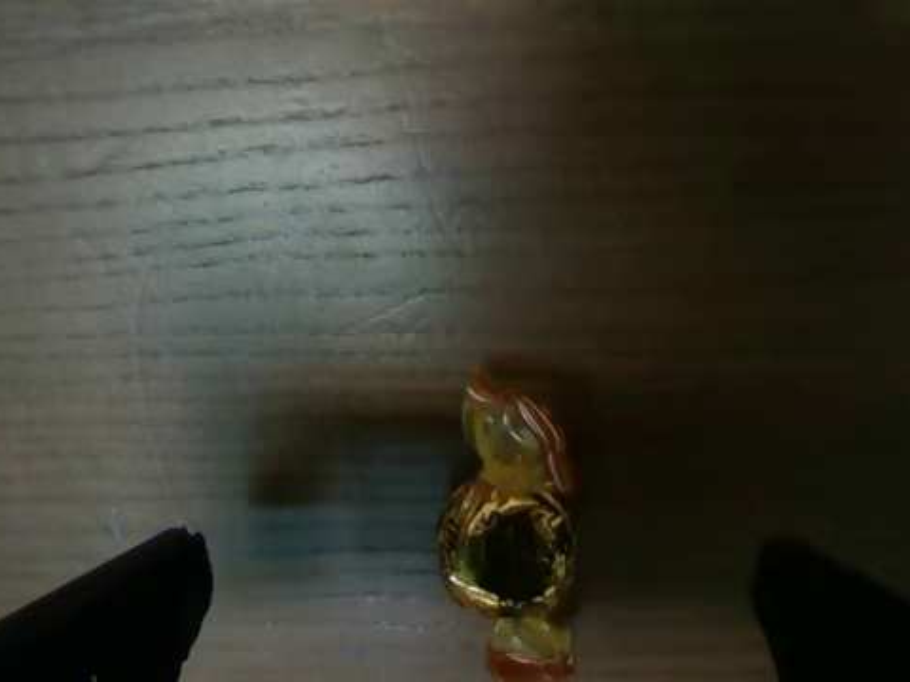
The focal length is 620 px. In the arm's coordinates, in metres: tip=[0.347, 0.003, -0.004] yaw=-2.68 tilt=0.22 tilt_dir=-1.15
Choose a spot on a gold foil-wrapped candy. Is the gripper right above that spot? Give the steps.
Gold foil-wrapped candy: at (505, 540)
Going straight down, the gripper lands at: (489, 537)
Offset right in the picture ≈ 0.003 m
Offset up in the picture ≈ 0.001 m
Picture right, in the arm's axes = (cos(yaw), sin(yaw)) = (cos(-2.68), sin(-2.68)) = (-0.895, -0.445)
Picture up, in the arm's axes = (-sin(yaw), cos(yaw)) = (0.445, -0.895)
Move = offset right × picture right + offset up × picture up = 0.003 × (-0.895, -0.445) + 0.001 × (0.445, -0.895) = (-0.002, -0.002) m
Target = tip + move = (0.347, 0.003) + (-0.002, -0.002) = (0.345, 0.001) m
Length of the move = √((-0.002)² + (-0.002)²) = 0.003 m
Lined up (within 0.02 m)? 0.003 < 0.02, so yes
